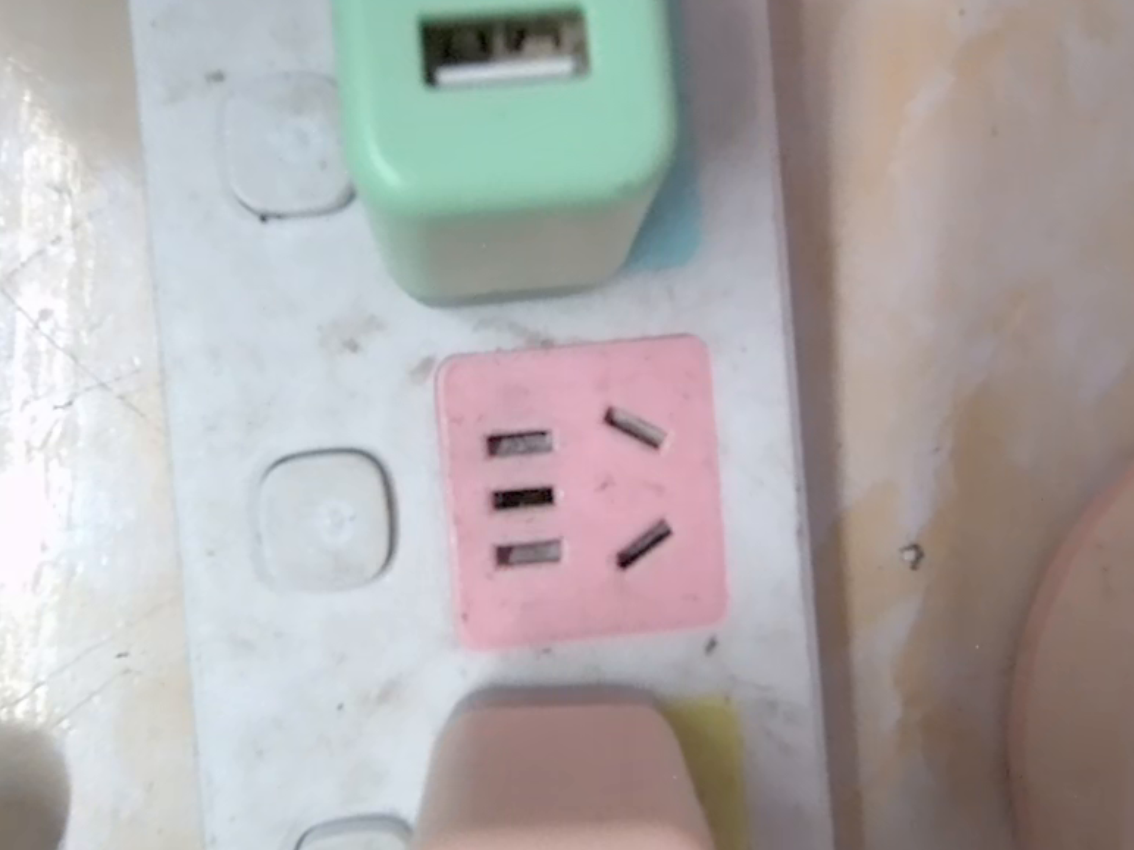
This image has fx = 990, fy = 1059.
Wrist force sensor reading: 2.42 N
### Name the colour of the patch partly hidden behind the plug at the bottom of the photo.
Yellow

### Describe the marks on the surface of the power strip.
Dark smudges and specks of dirt

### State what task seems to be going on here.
The robot seems to be plugging in or unplugging chargers at a power strip.

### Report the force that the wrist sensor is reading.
The wrist force sensor reads 2.42 N.

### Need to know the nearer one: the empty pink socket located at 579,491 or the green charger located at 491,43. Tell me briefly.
The green charger is closer to the camera.

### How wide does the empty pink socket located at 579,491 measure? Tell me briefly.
Something like 3.3 centimeters.

